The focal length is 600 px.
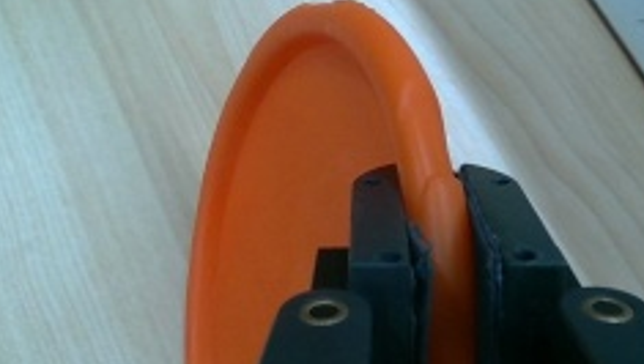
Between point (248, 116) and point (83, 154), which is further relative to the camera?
point (83, 154)

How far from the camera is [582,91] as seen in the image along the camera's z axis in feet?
0.824

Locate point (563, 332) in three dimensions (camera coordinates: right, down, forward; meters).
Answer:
(0.028, 0.018, 0.067)

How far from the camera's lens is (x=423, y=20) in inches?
10.20

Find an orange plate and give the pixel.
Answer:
(311, 201)

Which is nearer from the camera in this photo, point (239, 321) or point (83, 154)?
point (239, 321)

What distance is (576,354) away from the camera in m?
0.063

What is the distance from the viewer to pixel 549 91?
25.0cm

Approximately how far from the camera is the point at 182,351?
0.211m

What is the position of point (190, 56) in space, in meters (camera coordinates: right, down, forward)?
(-0.053, -0.051, 0.248)

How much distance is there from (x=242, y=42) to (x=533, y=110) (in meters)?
0.126

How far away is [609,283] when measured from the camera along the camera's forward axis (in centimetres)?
22.4

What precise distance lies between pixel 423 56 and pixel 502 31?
1.58 inches

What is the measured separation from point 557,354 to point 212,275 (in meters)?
0.153

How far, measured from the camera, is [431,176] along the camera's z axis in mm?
92

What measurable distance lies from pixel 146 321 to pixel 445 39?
16.5cm

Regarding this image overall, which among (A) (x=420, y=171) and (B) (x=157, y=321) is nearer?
(A) (x=420, y=171)

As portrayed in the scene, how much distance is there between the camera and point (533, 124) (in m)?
0.245
